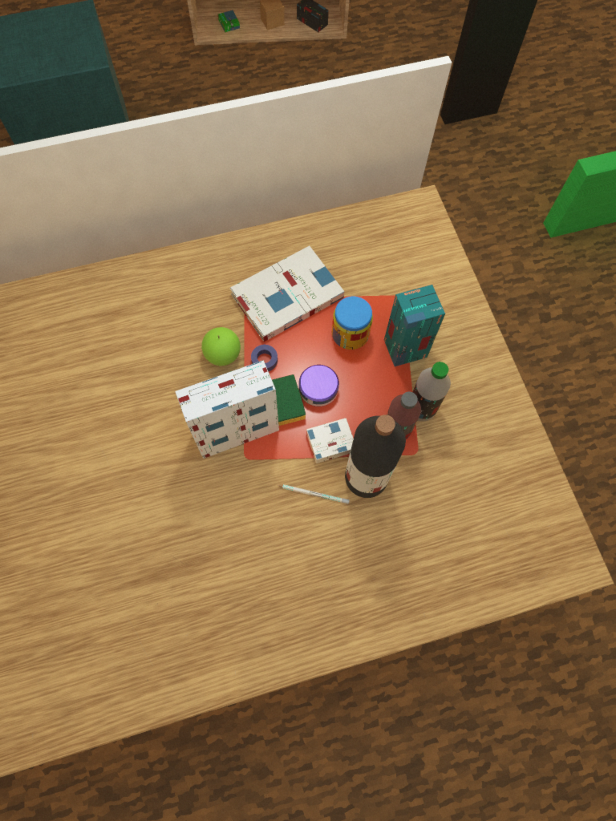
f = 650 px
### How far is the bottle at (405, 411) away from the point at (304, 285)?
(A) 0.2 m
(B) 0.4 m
(B)

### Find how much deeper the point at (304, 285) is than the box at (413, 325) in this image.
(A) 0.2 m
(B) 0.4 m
(A)

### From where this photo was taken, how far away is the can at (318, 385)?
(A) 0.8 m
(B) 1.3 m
(B)

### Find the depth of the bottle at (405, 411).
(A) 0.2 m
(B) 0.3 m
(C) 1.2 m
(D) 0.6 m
(C)

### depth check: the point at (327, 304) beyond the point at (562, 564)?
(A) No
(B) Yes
(B)

